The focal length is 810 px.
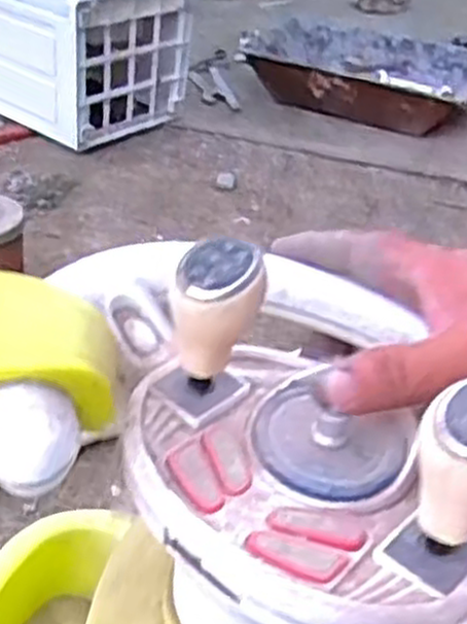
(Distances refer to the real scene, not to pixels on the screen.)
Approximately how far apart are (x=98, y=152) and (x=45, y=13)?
0.249 meters

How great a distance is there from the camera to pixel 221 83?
6.011 feet

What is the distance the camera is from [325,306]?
371 mm

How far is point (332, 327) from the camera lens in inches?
14.47

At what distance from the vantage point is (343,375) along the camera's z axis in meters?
0.306

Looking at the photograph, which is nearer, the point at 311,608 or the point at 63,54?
the point at 311,608

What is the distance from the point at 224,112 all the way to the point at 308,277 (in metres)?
1.422

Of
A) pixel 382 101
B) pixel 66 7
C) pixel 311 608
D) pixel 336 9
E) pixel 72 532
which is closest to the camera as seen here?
pixel 311 608

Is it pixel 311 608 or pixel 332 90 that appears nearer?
pixel 311 608

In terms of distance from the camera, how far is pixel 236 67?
186.7 cm

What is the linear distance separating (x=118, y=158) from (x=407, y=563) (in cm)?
131.6

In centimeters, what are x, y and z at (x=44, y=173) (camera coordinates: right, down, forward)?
(-32.8, -23.9, 141.6)

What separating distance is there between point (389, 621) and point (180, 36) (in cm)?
146.5

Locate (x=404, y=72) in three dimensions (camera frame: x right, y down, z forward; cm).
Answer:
(36.9, -51.6, 187.2)

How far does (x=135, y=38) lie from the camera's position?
151.4cm

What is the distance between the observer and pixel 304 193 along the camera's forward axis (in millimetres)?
1534

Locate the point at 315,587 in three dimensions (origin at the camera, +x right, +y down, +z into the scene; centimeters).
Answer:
(2.7, 9.2, 26.7)

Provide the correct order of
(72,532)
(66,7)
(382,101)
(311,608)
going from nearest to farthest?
(311,608) < (72,532) < (66,7) < (382,101)

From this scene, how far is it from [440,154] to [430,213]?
0.639ft

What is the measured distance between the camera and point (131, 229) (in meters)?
1.310

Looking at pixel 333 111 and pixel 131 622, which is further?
pixel 333 111

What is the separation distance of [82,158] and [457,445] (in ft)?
4.401

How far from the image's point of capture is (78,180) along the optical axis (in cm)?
142.9
